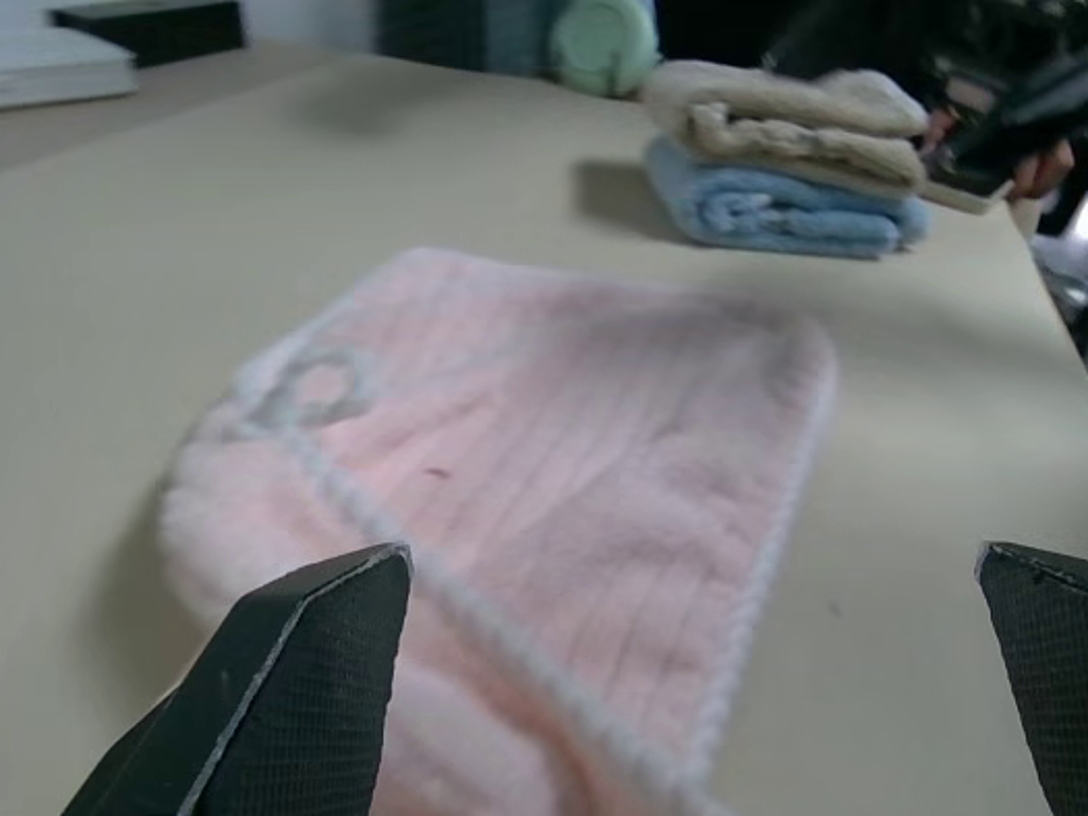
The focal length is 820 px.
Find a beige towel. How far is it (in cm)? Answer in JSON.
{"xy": [786, 114], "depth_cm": 48.3}
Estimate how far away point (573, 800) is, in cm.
17.8
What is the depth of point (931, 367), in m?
0.384
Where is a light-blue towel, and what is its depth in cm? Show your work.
Pixel: (786, 208)
Opposite edges: (651, 184), (913, 244)
Size in pixels = √((913 - 651)² + (244 - 184)²) = 269 px
Physical size ≈ 17.2 cm
Distance = focal length · physical size / size in pixels = 820 · 17.2 / 269 = 52.4 cm
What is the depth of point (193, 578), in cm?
18.9
